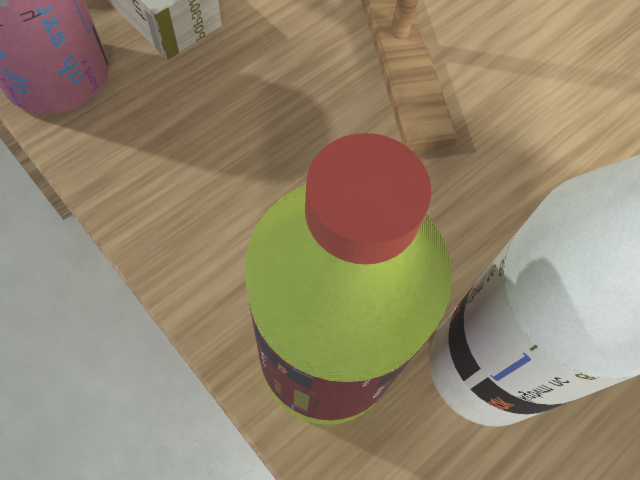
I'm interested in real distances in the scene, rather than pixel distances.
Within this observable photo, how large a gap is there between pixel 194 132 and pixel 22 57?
0.095 m

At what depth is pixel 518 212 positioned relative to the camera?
33.9cm

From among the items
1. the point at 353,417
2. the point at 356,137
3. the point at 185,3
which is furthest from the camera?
the point at 185,3

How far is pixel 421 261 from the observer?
16.8 centimetres

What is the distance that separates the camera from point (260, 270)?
0.591 ft

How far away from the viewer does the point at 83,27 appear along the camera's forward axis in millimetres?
317

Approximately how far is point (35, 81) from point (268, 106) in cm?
12.7

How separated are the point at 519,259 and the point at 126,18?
12.04 inches

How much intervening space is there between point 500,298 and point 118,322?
3.790 feet

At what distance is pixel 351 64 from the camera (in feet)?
1.236

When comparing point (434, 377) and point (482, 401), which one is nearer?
point (482, 401)

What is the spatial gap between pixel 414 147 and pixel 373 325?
0.651ft

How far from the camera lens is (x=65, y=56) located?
0.314 metres

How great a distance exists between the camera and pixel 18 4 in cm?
27.5

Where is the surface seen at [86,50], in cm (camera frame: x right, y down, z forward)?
(-12.7, -10.3, 32.6)

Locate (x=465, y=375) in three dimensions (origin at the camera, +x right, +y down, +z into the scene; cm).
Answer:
(6.1, 5.7, 25.2)

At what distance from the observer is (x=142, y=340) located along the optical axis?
1.229 m

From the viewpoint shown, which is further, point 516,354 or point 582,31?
point 582,31

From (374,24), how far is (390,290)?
261 millimetres

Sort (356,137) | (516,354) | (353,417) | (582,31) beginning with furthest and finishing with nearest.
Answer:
(582,31)
(353,417)
(516,354)
(356,137)

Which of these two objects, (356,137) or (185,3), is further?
(185,3)

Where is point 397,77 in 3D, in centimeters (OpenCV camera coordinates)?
(4.6, -9.7, 35.9)

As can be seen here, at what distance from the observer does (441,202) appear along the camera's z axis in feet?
1.113
